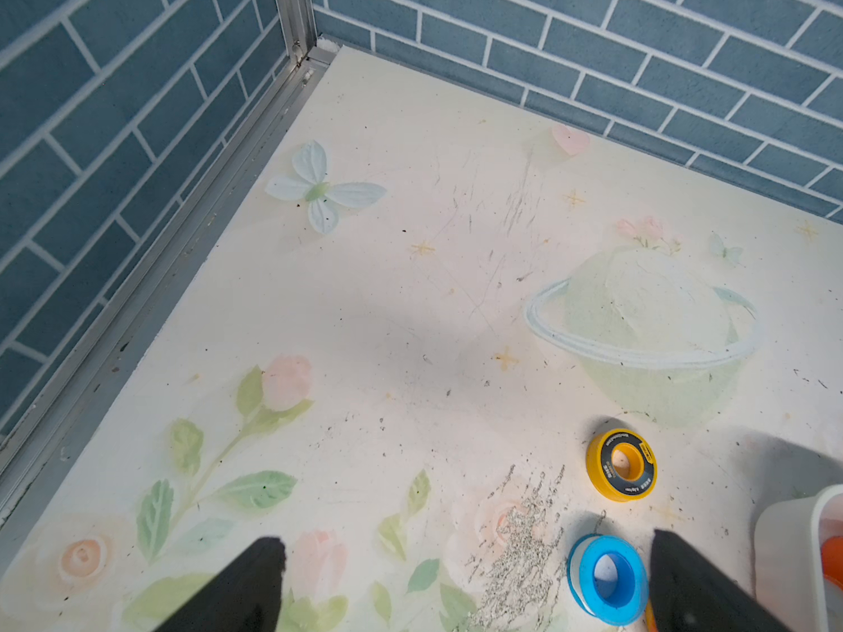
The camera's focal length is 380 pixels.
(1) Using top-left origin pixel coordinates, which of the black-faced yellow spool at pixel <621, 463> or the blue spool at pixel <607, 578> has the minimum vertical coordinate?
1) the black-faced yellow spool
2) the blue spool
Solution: 1) the black-faced yellow spool
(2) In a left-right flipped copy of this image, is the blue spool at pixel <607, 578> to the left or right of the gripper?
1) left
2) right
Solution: 1) left
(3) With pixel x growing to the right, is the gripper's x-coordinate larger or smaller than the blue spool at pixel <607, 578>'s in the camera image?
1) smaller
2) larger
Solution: 1) smaller
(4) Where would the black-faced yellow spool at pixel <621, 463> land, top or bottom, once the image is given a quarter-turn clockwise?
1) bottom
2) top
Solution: 1) bottom
